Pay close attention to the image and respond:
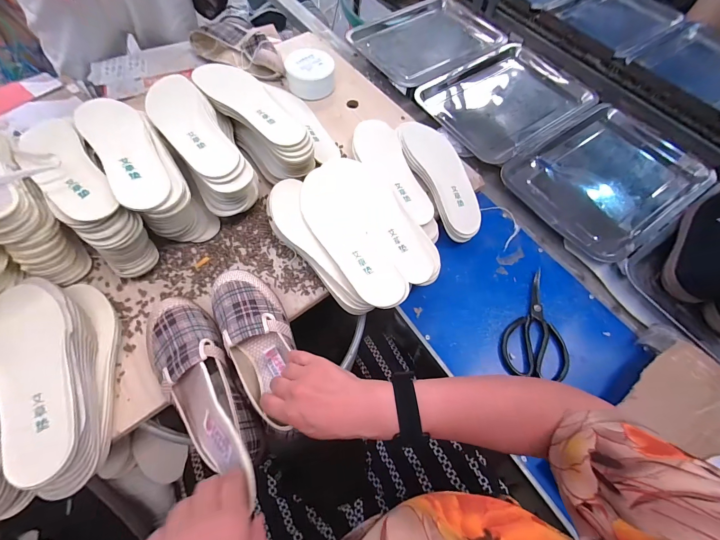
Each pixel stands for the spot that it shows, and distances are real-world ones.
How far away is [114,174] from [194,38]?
0.543 m

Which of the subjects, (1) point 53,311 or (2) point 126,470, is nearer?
(1) point 53,311

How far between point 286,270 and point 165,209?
0.607 ft

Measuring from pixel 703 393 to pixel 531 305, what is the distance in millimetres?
239

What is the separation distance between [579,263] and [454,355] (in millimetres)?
302

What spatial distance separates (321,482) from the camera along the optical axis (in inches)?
30.52

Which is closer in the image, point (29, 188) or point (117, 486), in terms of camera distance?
point (29, 188)

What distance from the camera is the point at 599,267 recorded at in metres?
0.569

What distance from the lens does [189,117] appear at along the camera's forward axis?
1.662ft

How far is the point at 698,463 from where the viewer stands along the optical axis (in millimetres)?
202

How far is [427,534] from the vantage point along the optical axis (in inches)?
8.95

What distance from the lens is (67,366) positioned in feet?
1.201

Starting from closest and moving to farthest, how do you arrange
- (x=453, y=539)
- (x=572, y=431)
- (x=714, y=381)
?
(x=453, y=539) < (x=572, y=431) < (x=714, y=381)

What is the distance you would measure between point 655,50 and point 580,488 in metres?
1.344

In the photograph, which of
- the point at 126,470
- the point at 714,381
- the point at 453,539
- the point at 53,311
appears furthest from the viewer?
the point at 126,470

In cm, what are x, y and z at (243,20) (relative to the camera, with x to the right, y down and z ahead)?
(-61.4, -131.3, 165.0)

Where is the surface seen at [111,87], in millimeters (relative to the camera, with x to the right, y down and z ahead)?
(-550, -403, 694)

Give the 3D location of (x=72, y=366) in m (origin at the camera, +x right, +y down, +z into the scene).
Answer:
(-0.340, 0.114, 0.371)

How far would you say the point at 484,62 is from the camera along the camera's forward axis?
30.88 inches

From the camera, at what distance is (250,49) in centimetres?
70.9

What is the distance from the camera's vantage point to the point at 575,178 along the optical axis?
24.69 inches

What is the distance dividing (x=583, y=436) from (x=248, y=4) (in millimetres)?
2267

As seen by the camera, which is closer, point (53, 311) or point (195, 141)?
point (53, 311)
